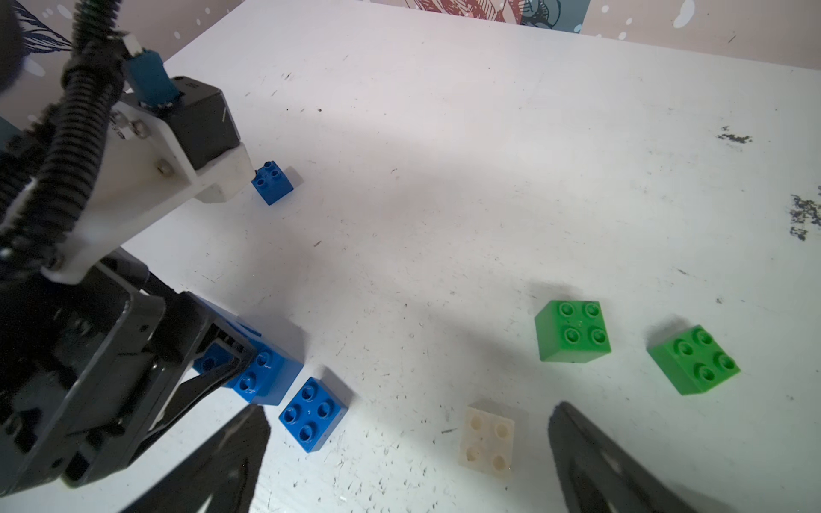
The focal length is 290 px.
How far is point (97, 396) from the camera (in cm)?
9.9
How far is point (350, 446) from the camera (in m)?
0.20
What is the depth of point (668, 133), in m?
0.31
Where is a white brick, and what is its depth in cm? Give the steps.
Pixel: (488, 437)
Opposite edges: (461, 436), (512, 448)
Size in pixels = √((512 − 461)² + (448 − 436)²) = 52 px
Real size ≈ 3.1 cm
Distance from the camera = focal length × real size / size in pixels = 290 × 3.1 / 52 = 17.3 cm
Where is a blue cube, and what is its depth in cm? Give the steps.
Pixel: (313, 413)
Opposite edges: (292, 399), (332, 431)
Size in pixels = √((332 − 292)² + (431 − 399)²) = 51 px
Real size ≈ 3.5 cm
Distance from the camera = focal length × real size / size in pixels = 290 × 3.5 / 51 = 19.9 cm
